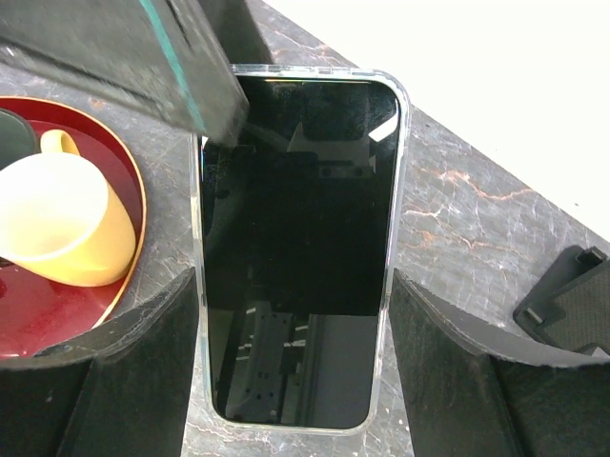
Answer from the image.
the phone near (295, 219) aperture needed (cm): 7.5
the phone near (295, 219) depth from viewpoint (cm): 13.4
